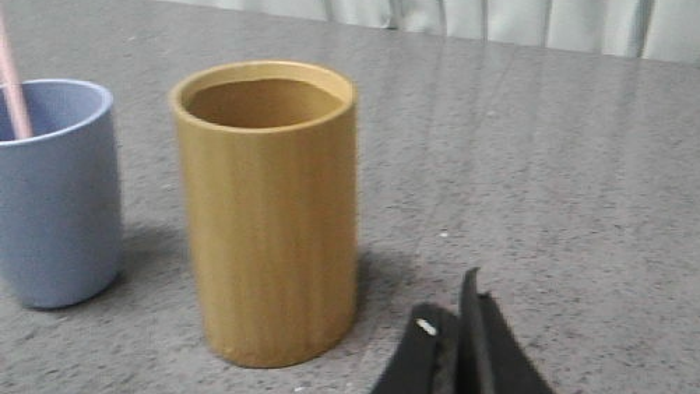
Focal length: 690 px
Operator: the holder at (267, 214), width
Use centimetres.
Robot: The holder at (267, 214) is roughly 7.7 cm across.
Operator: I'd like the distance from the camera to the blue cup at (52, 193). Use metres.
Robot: The camera sees the blue cup at (52, 193) at a depth of 0.333 m.
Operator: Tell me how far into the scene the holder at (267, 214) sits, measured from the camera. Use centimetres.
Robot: In this image, the depth of the holder at (267, 214) is roughly 29.9 cm.
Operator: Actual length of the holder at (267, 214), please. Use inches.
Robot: The physical length of the holder at (267, 214) comes to roughly 6.0 in.
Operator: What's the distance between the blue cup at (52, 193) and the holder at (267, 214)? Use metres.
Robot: The straight-line distance between the blue cup at (52, 193) and the holder at (267, 214) is 0.116 m.
